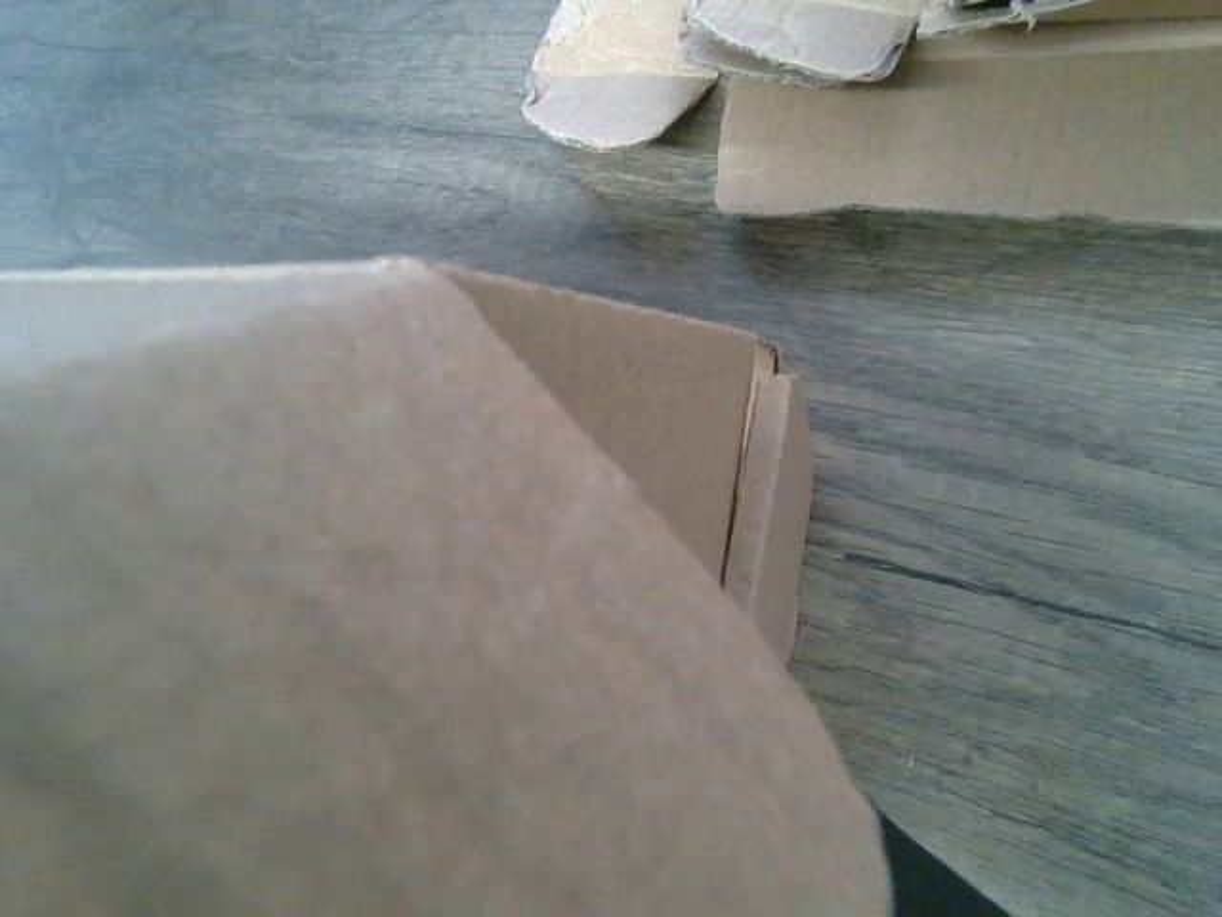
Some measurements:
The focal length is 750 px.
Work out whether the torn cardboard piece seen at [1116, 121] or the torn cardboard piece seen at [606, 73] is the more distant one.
the torn cardboard piece seen at [606, 73]
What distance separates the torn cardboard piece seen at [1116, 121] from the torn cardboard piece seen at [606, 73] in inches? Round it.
5 inches
